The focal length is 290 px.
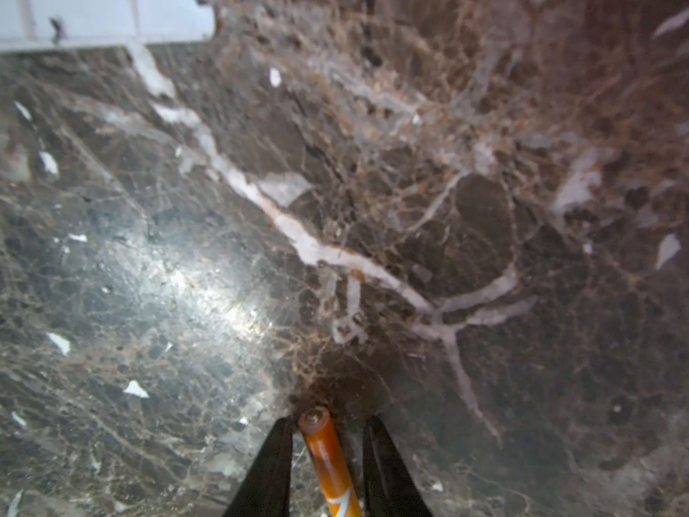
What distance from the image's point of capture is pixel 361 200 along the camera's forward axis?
7.9cm

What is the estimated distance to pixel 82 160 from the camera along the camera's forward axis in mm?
75

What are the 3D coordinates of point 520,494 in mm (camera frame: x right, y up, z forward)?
(62, -79, 105)

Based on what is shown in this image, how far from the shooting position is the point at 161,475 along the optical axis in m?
0.10

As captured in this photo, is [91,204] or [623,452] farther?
[623,452]

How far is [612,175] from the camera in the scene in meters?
0.08

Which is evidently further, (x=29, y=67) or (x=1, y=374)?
(x=1, y=374)

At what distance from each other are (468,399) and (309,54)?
10.3cm

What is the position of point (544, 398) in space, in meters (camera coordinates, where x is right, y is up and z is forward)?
(0.062, -0.041, 0.094)

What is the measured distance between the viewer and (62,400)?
0.10 meters

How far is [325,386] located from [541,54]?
3.93 inches

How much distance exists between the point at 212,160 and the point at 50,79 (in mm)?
44

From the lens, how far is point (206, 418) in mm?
97

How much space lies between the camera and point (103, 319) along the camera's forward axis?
0.09 metres

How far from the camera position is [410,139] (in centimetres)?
7.5

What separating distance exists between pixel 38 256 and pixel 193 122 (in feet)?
0.21
